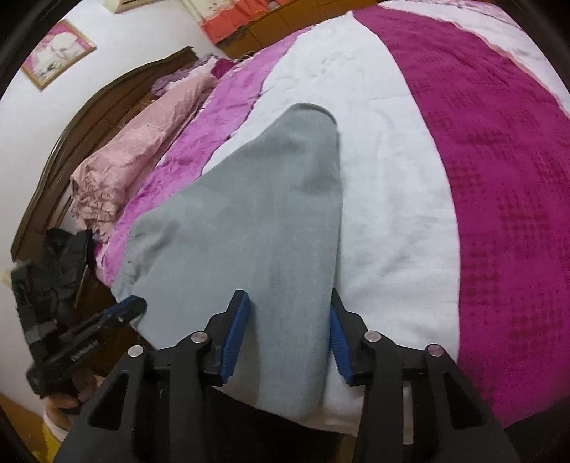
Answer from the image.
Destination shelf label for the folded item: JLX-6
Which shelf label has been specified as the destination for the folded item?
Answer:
The specified destination shelf label is JLX-6.
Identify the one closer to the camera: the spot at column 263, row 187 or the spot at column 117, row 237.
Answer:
spot at column 263, row 187
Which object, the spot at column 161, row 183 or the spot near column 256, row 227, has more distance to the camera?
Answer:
spot at column 161, row 183
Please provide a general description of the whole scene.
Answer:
A folded grey cloth item lies on a bed covered with a white and magenta sheet, with a pink pillow near a dark wooden headboard. A gripper with blue fingertips reaches in from the bottom edge, and another dark robotic gripper is visible at the left. A framed picture hangs on the wall in the upper left.
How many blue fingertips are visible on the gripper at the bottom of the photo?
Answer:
There are two blue fingertips visible.
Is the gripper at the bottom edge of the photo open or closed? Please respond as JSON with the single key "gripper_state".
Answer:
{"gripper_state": "open"}
